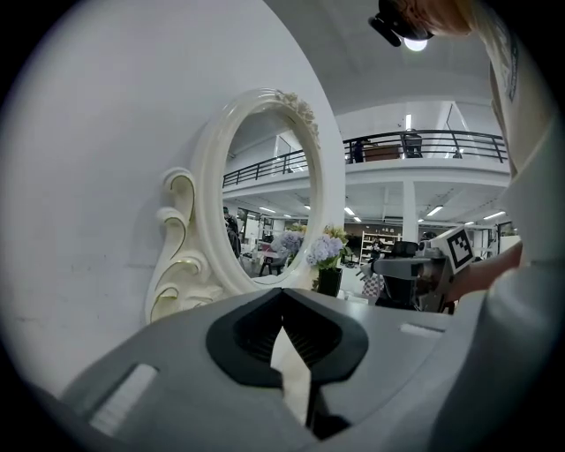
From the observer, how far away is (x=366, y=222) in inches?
203.37

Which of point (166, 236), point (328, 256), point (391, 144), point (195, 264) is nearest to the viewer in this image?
point (166, 236)

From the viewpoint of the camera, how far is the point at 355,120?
3437 mm

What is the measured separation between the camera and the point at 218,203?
22.0cm

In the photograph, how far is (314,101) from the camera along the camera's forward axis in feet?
1.948

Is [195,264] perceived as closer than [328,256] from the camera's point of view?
Yes

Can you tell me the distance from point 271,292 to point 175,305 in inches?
7.63

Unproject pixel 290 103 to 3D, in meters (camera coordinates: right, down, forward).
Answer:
(0.025, -0.403, 0.359)

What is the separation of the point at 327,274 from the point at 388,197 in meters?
3.728

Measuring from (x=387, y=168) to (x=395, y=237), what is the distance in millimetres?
3674

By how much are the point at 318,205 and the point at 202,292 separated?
53.8cm

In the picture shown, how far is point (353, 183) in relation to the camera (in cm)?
275.5

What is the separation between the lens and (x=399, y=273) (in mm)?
167

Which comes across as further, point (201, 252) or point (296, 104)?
point (296, 104)

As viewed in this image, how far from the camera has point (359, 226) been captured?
5.301m

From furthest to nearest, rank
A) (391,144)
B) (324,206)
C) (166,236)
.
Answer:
(391,144) → (324,206) → (166,236)

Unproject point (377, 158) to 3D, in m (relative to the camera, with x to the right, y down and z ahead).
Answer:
(2.201, -1.521, 2.561)

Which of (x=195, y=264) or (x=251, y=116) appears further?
(x=251, y=116)

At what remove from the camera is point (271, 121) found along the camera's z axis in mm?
362

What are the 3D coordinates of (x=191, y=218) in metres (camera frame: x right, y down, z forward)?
(-0.145, -0.008, 0.186)

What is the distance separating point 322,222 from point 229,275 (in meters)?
0.460

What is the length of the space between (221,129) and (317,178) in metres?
0.472

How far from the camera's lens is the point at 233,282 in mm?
249
